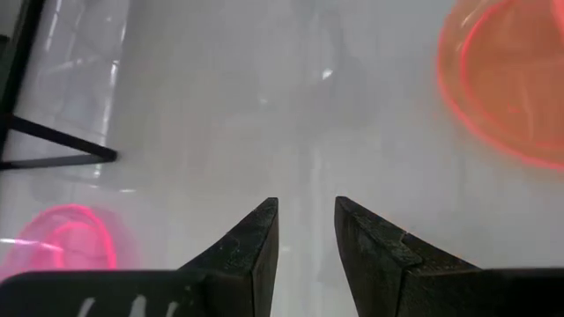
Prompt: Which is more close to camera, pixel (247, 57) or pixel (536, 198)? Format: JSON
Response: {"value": "pixel (536, 198)"}

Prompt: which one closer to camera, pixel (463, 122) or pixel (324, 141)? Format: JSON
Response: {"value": "pixel (463, 122)"}

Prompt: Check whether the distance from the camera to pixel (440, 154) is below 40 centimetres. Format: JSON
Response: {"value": true}

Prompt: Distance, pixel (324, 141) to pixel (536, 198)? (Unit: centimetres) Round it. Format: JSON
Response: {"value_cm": 14}

